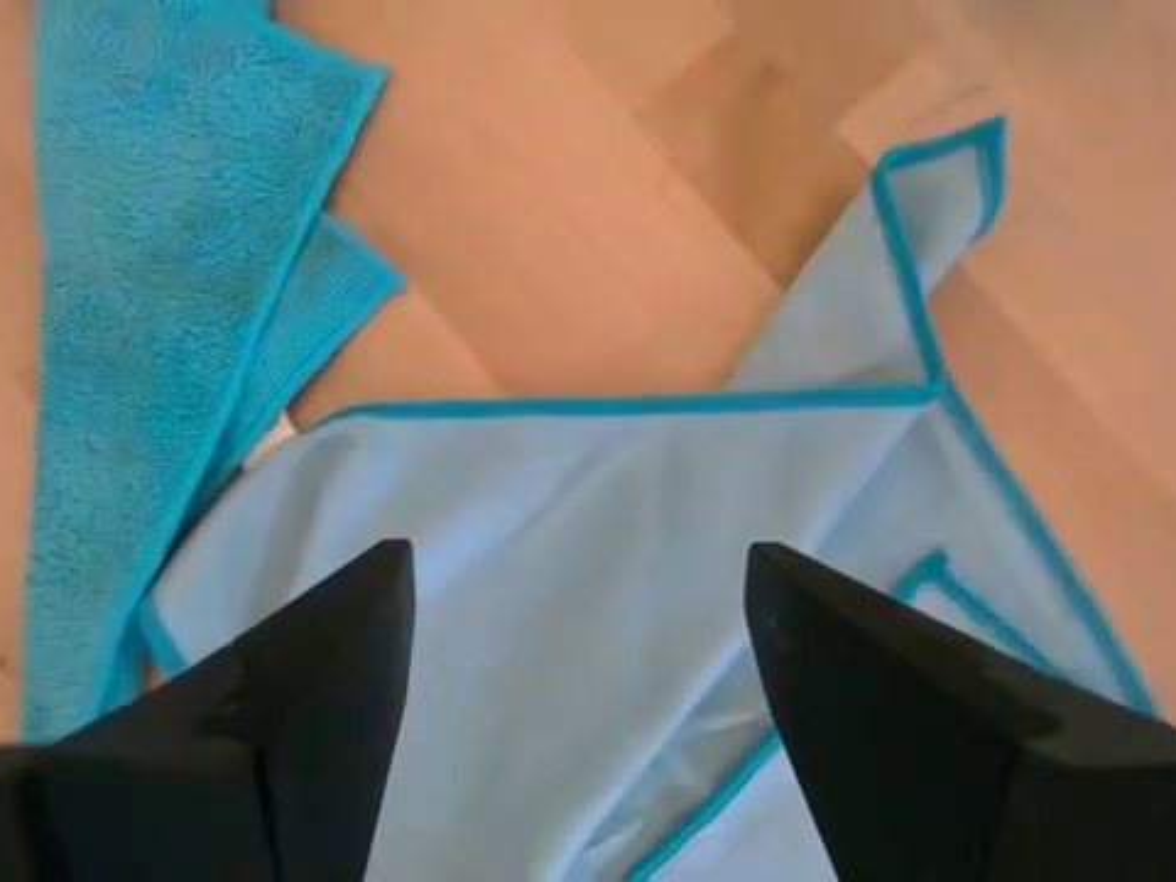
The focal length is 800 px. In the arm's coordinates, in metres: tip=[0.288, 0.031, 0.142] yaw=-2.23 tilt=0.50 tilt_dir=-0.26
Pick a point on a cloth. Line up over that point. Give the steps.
Cloth: pixel (581, 510)
Where the gripper would land: (648, 544)
Error right in the image ~ -0.022 m
Error up in the image ~ 0.011 m
Image right, in the arm's axes = (cos(yaw), sin(yaw)) = (cos(-2.23), sin(-2.23)) = (-0.612, -0.790)
Image up, in the arm's axes = (-sin(yaw), cos(yaw)) = (0.790, -0.612)
Move = error right * image right + error up * image up = -0.022 * (-0.612, -0.790) + 0.011 * (0.790, -0.612) = (0.022, 0.011) m
Goal = tip + move = (0.288, 0.031) + (0.022, 0.011) = (0.310, 0.042) m
Length of the move = sqrt(0.022**2 + 0.011**2) = 0.025 m
Lined up before moving (within 0.02 m)? 0.025 >= 0.02, so no
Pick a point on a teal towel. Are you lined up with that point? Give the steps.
Teal towel: pixel (216, 285)
Where the gripper would land: (648, 544)
Error right in the image ~ -0.152 m
Error up in the image ~ 0.090 m
Image right, in the arm's axes = (cos(yaw), sin(yaw)) = (cos(-2.23), sin(-2.23)) = (-0.612, -0.790)
Image up, in the arm's axes = (-sin(yaw), cos(yaw)) = (0.790, -0.612)
Move = error right * image right + error up * image up = -0.152 * (-0.612, -0.790) + 0.090 * (0.790, -0.612) = (0.164, 0.065) m
Goal = tip + move = (0.288, 0.031) + (0.164, 0.065) = (0.452, 0.096) m
Length of the move = sqrt(0.164**2 + 0.065**2) = 0.176 m
Lined up (within 0.02 m)? 0.176 >= 0.02, so no
